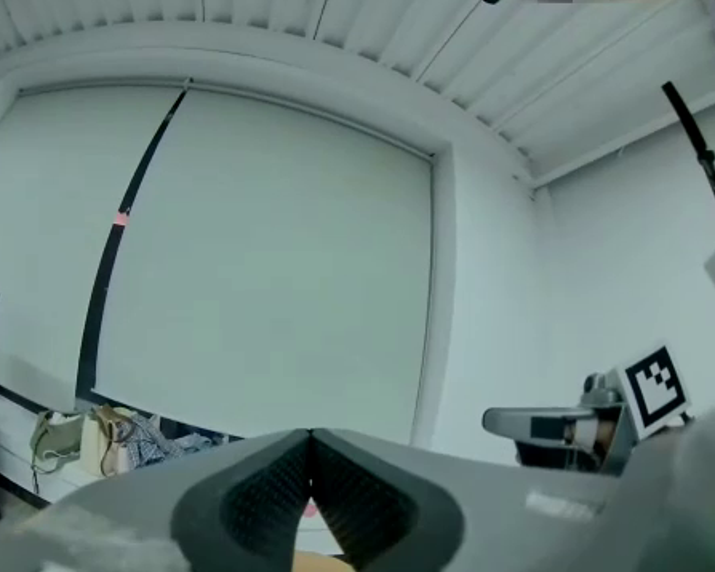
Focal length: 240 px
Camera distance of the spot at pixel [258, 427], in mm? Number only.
938

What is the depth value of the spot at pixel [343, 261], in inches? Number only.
48.3

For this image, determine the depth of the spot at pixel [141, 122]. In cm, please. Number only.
89.5

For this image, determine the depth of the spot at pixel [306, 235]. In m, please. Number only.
1.175

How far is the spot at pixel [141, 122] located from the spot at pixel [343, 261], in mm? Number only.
1448

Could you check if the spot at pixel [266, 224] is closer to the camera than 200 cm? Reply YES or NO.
YES.

